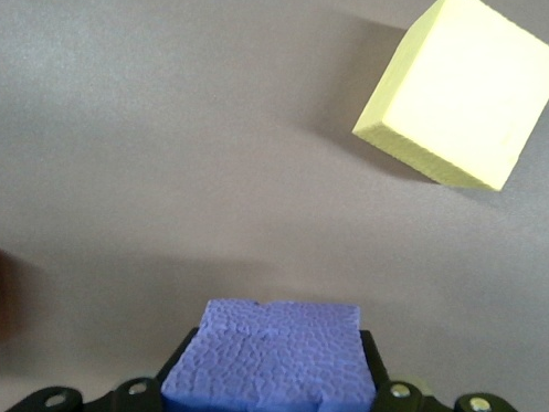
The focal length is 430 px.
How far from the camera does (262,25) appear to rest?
220 millimetres

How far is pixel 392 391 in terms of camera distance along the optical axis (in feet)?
0.37

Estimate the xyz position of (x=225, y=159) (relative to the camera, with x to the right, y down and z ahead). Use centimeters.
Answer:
(-2.5, -2.4, 22.8)

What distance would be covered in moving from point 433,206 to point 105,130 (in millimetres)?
179

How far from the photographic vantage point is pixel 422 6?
0.722 ft

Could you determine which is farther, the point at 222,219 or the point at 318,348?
the point at 222,219

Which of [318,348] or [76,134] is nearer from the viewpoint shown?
[318,348]

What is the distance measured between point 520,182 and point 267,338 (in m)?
0.18

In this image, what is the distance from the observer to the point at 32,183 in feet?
0.75

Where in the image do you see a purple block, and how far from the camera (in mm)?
(268, 376), 117 mm

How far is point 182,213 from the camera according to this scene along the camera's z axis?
231mm

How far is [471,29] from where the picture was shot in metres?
0.17

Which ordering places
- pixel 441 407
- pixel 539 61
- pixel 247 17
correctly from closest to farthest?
pixel 441 407, pixel 539 61, pixel 247 17

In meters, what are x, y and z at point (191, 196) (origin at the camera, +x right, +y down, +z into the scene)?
(-0.043, -0.005, 0.230)

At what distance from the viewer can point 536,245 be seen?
23.5cm

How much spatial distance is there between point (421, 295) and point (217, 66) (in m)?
0.17

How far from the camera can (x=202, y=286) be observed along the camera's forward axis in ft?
0.77

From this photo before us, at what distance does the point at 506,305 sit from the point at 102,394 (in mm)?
233
